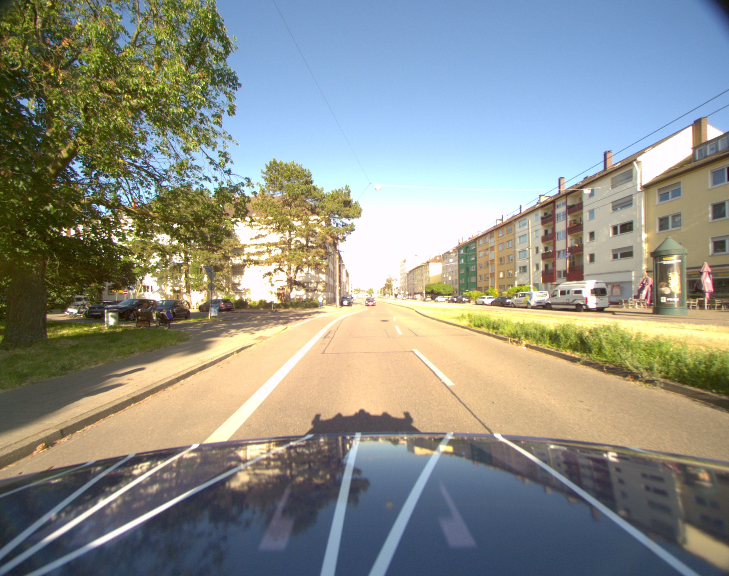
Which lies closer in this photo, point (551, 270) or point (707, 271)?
point (707, 271)

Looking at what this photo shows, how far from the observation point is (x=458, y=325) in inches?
503

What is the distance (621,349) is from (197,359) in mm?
9576

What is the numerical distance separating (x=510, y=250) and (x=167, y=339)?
56966mm

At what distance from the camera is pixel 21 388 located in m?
4.56

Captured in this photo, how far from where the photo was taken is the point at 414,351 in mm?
7834

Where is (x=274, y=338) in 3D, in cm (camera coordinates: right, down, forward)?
(-367, 208, 1081)

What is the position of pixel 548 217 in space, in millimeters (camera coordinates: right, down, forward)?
(28263, -10754, 42971)

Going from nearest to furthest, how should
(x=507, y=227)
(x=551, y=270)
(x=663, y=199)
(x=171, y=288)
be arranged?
(x=663, y=199), (x=551, y=270), (x=171, y=288), (x=507, y=227)

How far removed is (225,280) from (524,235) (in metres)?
53.3

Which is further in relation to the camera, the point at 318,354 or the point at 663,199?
the point at 663,199

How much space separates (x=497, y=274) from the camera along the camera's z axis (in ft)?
190

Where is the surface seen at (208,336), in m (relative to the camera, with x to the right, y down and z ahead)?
(-6.43, 1.98, 10.88)

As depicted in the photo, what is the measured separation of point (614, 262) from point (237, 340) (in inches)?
1583

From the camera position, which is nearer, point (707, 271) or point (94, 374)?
point (94, 374)

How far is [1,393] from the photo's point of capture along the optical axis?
428cm

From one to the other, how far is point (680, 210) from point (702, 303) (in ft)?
30.7

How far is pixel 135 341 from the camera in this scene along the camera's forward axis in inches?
345

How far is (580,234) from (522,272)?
12024 millimetres

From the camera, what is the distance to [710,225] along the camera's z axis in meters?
23.9

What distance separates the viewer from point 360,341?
9.81 meters

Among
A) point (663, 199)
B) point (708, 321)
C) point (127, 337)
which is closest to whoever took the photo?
point (127, 337)

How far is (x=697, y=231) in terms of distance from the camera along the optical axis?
24.8 m
